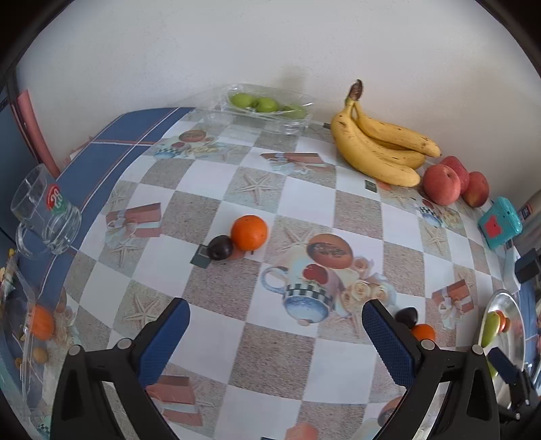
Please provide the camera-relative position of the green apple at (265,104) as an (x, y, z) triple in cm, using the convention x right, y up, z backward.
-1.5, 24.2, -32.1
